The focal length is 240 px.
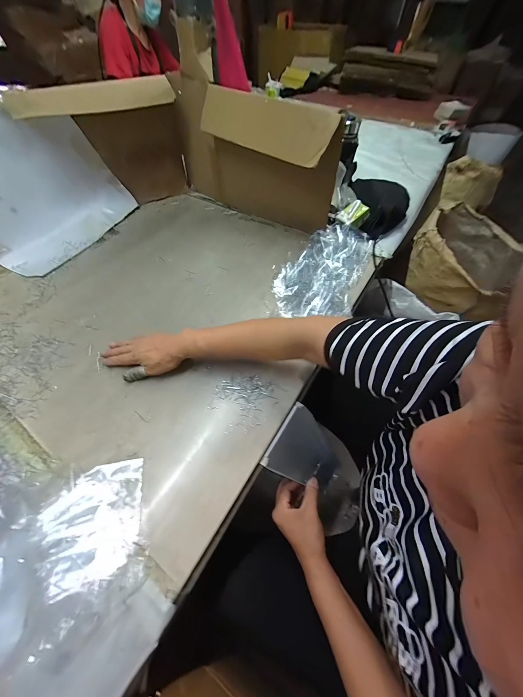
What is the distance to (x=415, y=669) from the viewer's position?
0.689 feet

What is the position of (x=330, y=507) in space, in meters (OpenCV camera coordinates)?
(0.276, 0.639, 0.956)

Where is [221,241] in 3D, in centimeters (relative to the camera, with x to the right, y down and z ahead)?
(-11.3, -30.1, 66.8)

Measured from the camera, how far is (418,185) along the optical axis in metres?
1.105

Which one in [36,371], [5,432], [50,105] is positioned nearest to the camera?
[5,432]

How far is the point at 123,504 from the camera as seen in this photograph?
12.91 inches

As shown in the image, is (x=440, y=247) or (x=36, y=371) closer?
(x=36, y=371)

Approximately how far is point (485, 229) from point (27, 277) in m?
1.430

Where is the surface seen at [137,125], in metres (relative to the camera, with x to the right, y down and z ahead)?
(-0.333, -0.599, 0.638)

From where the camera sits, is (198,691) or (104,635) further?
(198,691)

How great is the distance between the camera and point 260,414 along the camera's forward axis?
395 millimetres

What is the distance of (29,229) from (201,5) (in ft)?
2.190

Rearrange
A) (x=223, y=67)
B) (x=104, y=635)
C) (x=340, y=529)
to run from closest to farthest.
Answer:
(x=104, y=635) < (x=223, y=67) < (x=340, y=529)

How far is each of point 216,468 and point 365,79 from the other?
2623mm

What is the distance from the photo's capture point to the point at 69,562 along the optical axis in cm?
29.3

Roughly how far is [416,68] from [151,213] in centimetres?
236.2

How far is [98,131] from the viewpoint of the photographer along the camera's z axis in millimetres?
632

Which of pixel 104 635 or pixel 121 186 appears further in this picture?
pixel 121 186

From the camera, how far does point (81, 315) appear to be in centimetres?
51.9

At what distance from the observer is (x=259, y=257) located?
2.042 ft

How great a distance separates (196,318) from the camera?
1.688ft

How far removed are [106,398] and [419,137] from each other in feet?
6.182

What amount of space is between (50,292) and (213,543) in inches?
25.05
